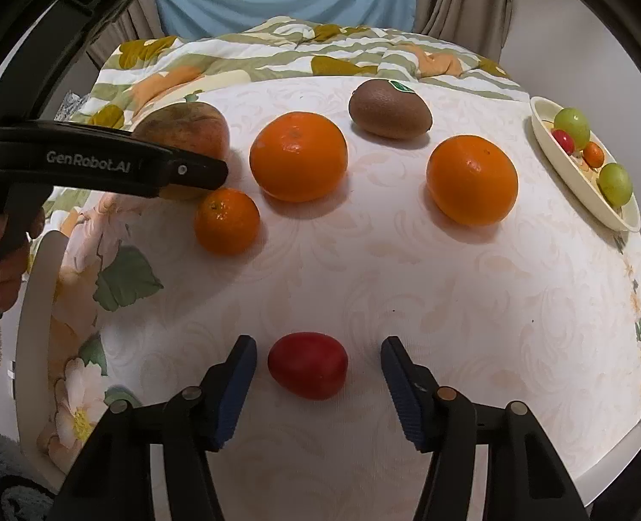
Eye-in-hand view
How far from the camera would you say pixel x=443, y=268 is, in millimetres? 138 millimetres
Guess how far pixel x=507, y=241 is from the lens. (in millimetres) 144 millimetres
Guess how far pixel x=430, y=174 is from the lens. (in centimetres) 13.7 centimetres
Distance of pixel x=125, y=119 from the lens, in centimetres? 56.2 centimetres
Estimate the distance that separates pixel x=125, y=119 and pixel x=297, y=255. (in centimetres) 85.9 centimetres
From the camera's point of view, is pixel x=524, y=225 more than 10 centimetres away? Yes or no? Yes
